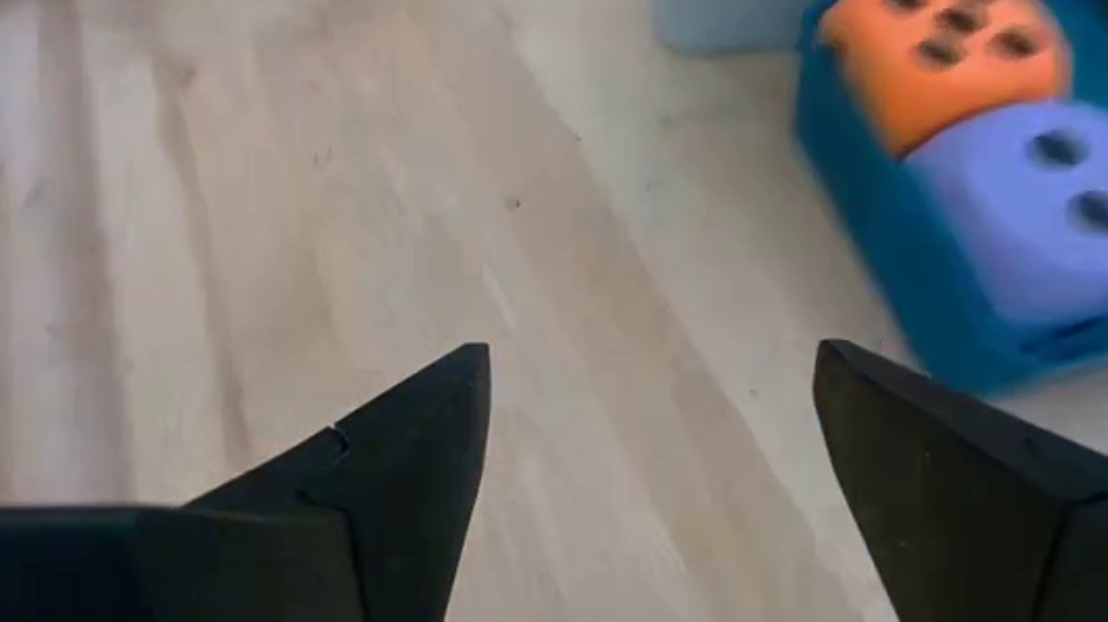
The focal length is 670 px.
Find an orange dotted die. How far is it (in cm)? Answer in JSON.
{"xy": [945, 38], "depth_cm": 26.5}
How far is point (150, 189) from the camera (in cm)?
34.7
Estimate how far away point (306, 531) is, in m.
0.05
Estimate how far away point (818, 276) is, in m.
0.31
